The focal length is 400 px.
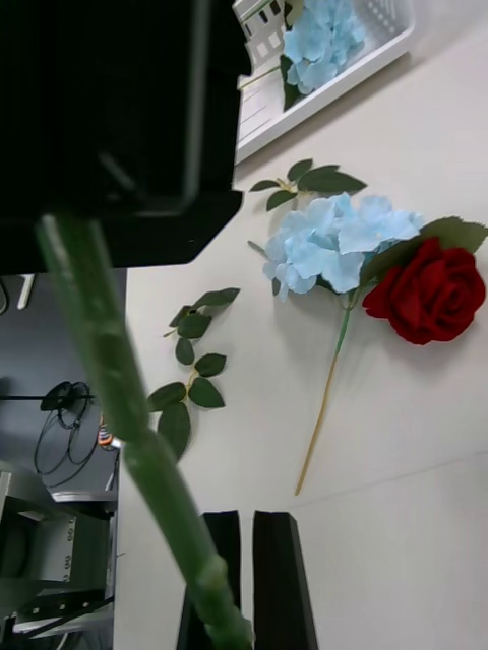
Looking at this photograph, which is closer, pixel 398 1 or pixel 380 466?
pixel 380 466

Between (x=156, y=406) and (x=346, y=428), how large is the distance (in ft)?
0.76

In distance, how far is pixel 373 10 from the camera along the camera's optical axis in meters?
0.60

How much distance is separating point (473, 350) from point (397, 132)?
30.5 cm

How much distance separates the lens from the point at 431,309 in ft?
1.03

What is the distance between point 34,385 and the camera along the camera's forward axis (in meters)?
2.21

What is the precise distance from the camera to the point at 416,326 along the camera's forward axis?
326 millimetres

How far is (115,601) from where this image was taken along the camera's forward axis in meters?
0.42

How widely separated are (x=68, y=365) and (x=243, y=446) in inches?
75.66

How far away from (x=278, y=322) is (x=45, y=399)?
6.125 ft

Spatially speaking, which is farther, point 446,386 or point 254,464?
point 254,464

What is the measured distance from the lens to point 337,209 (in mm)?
338

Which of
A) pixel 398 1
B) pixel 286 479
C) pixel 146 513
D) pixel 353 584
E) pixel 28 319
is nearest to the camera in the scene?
pixel 353 584

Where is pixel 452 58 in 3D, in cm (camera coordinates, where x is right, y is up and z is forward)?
(26.7, 33.5, 49.3)

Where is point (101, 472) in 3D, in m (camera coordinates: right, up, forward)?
(-0.558, -0.594, 1.612)

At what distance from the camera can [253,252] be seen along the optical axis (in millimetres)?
541

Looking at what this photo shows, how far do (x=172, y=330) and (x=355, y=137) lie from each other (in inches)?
14.15

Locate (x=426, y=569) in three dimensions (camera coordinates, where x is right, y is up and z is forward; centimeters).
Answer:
(13.6, -17.7, 28.8)

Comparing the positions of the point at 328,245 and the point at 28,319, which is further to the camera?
the point at 28,319

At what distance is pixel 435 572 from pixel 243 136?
639 millimetres

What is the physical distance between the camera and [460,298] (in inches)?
12.30

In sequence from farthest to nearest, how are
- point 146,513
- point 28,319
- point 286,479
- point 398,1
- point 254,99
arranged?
1. point 28,319
2. point 254,99
3. point 398,1
4. point 146,513
5. point 286,479

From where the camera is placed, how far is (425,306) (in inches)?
12.44
